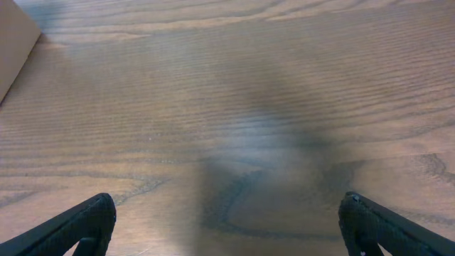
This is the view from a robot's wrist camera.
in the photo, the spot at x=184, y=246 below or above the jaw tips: below
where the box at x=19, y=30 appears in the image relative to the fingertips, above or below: above
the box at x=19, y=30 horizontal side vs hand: left
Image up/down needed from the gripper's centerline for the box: up
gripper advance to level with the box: 220 mm
